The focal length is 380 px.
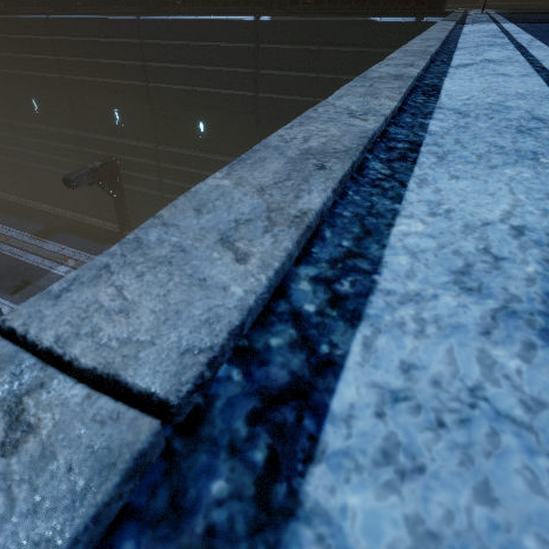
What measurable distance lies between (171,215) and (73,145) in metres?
25.9

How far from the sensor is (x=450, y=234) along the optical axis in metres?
0.75

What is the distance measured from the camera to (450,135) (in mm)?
1293

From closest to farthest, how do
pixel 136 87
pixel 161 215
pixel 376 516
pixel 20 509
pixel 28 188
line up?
1. pixel 20 509
2. pixel 376 516
3. pixel 161 215
4. pixel 136 87
5. pixel 28 188

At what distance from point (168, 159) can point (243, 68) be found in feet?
21.4

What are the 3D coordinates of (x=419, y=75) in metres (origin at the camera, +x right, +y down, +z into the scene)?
(0.80, -1.12, 2.14)

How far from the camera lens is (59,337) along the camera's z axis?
1.40ft

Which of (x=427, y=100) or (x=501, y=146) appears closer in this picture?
(x=501, y=146)

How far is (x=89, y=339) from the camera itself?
43 centimetres

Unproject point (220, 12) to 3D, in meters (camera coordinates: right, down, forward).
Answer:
(-2.31, -11.05, 15.12)

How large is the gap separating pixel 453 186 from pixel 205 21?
1798 cm

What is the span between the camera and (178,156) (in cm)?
1944

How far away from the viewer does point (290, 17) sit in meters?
14.0

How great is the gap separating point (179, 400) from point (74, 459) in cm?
10

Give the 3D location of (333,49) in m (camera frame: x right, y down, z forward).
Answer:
(2.16, -8.52, 14.09)

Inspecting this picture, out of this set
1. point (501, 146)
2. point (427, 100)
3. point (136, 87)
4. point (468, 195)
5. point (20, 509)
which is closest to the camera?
point (20, 509)

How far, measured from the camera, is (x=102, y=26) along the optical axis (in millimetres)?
16915

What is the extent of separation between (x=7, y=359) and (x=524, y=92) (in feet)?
7.13

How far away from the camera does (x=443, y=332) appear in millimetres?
536

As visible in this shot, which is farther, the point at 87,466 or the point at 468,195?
the point at 468,195

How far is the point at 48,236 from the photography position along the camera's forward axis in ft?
74.9

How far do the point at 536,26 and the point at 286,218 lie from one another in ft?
23.9
